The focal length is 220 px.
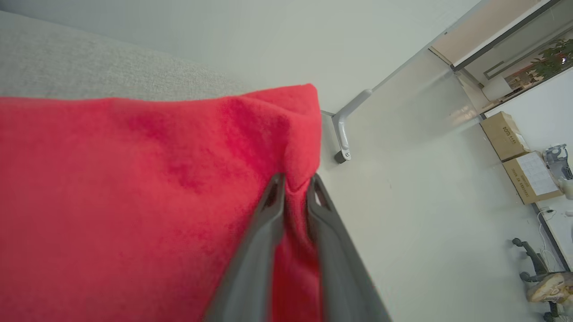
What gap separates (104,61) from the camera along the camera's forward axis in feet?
0.67

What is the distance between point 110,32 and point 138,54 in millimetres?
362

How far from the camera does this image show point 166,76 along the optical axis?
23.7 centimetres

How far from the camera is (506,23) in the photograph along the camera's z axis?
2952mm

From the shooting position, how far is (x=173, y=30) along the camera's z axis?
49.3 centimetres

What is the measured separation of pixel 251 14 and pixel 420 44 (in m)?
0.51

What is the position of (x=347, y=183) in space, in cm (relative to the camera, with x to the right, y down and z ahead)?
(26.8, 10.4, 96.3)

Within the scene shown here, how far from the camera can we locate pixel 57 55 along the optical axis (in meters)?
0.18

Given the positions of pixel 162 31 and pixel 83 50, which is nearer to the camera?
pixel 83 50

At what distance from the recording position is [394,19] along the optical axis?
570mm

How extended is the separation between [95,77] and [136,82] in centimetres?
3.2

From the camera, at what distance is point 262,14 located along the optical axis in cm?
50.1

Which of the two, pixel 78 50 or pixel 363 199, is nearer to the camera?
pixel 78 50

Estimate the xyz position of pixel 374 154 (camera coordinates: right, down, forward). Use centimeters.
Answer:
(44.8, -2.2, 111.6)

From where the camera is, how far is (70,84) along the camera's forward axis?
6.81 inches

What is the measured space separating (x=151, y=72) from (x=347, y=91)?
70.6 centimetres

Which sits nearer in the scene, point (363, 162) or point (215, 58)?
point (215, 58)

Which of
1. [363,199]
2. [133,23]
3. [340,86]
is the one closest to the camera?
[133,23]

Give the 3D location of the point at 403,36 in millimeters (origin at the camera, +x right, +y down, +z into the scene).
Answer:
(335, -351, 619)

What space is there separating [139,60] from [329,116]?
2.895 feet

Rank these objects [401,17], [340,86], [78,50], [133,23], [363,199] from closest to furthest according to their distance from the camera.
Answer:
[78,50] → [133,23] → [401,17] → [340,86] → [363,199]

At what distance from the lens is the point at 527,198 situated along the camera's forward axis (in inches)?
82.05

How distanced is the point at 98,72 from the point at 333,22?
0.53m
